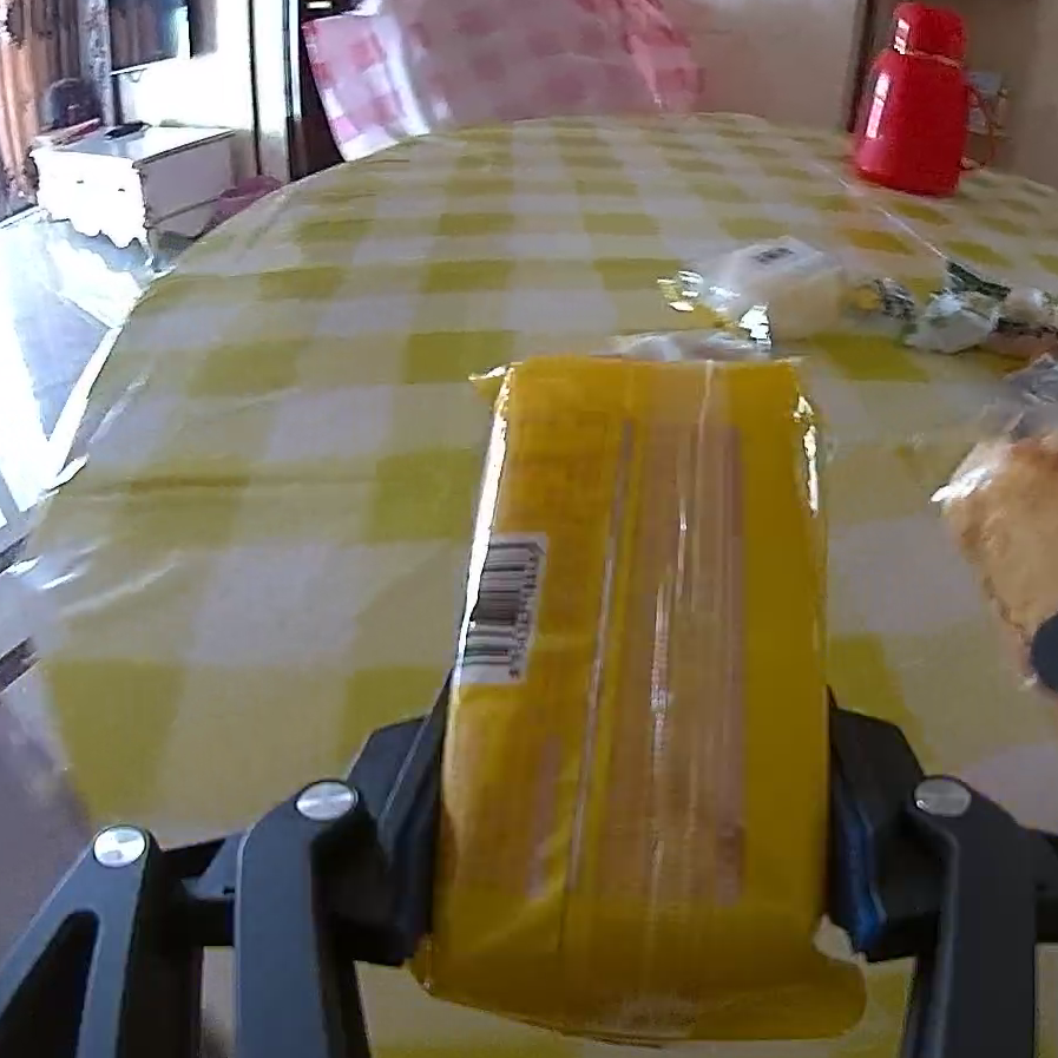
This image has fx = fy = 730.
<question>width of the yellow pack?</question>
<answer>4.7 centimeters</answer>
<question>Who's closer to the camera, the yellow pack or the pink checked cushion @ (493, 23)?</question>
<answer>The yellow pack</answer>
